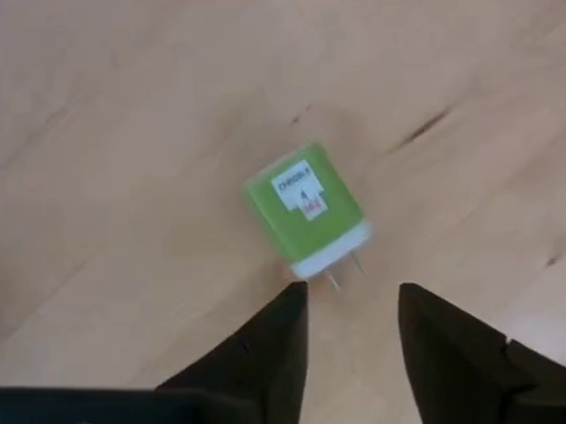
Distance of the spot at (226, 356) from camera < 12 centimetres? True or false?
True.
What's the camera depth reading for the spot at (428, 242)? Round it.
17 centimetres.
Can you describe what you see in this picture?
A green and white plug-in charger with a white label and two metal prongs lies on a light wood-like surface, with the dark fingers of my gripper at the bottom of the view.
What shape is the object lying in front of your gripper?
It is a boxy, cube-like shape with rounded edges.
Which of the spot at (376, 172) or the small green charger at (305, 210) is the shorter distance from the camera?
The small green charger at (305, 210).
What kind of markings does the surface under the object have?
It is a pale, wood-like surface with a few dark streaks and spots.
